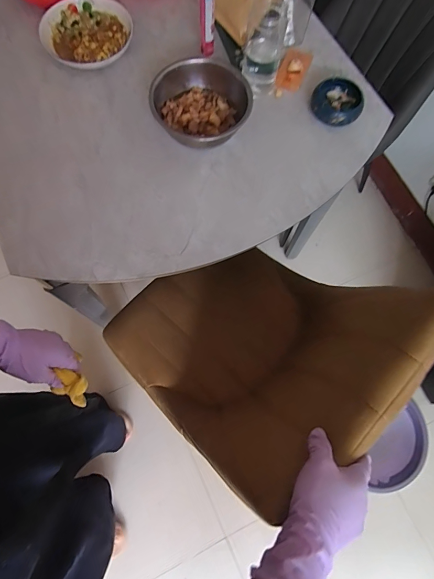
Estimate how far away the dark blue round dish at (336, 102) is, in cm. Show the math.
Edge pixels: (309, 102), (363, 102)
Physical size ≈ 11.0 cm
Size in pixels = 363 − 309 = 54 px
Focal length ≈ 340 px
Distance = focal length × physical size / size in pixels = 340 × 11.0 / 54 = 69.3 cm
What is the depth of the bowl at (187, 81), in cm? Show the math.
Edge pixels: (148, 103), (253, 103)
Physical size ≈ 20.0 cm
Size in pixels = 253 − 148 = 105 px
Distance = focal length × physical size / size in pixels = 340 × 20.0 / 105 = 64.8 cm
